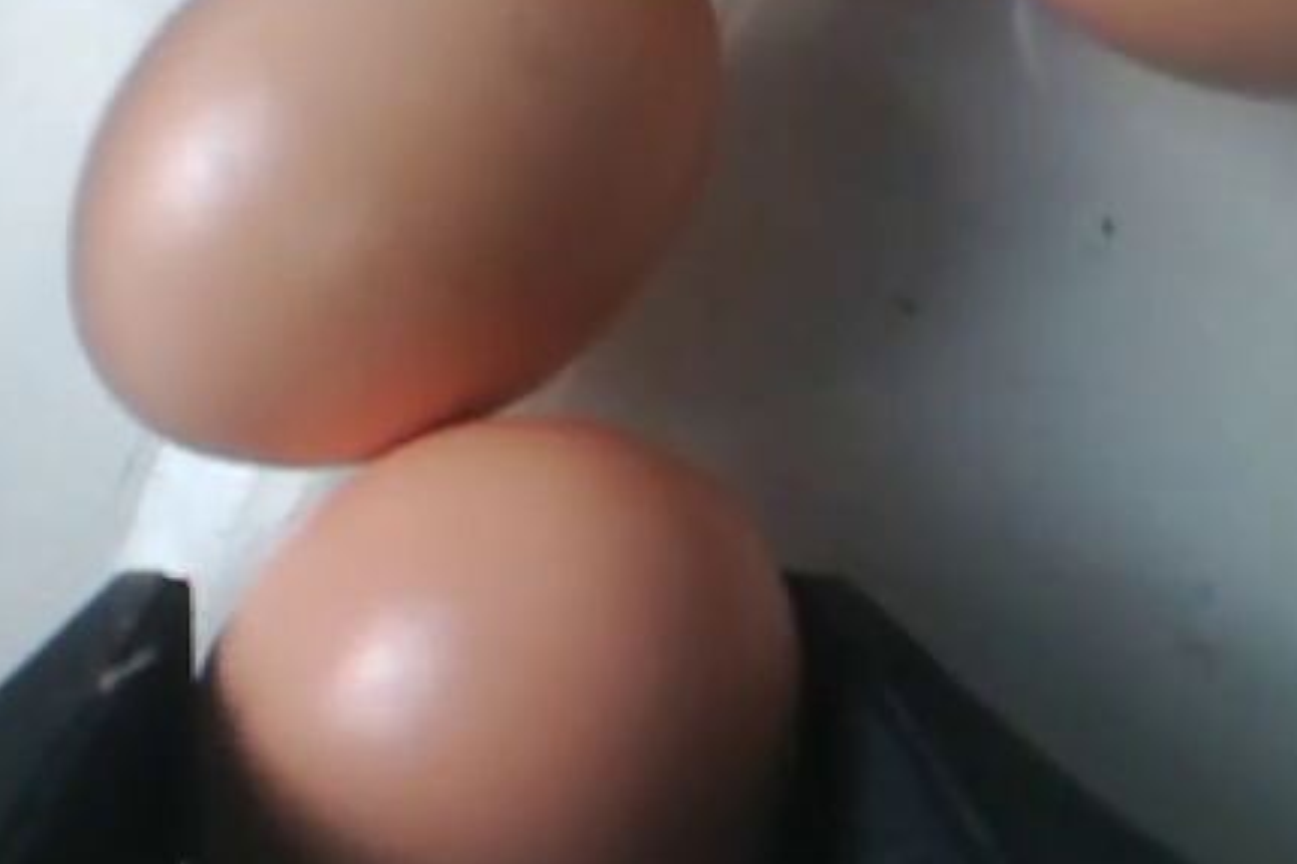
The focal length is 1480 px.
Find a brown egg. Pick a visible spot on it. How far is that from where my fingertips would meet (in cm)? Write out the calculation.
Where the fingertips would meet: at (488, 678), depth ≈ 12.0 cm
Brown egg: at (504, 684), depth ≈ 9.2 cm
Ahead = object depth - fingertip depth = 9.2 - 12.0 = -2.8 cm
Right of the fingertips ≈ 0.1 cm
Down from the fingertips ≈ -0.7 cm
Distance = √(ahead² + right² + down²) = √((-2.8)² + 0.1² + (-0.7)²) = 2.9 cm
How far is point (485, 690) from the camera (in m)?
0.092
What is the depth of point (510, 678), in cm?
9.3
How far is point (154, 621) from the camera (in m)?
0.105
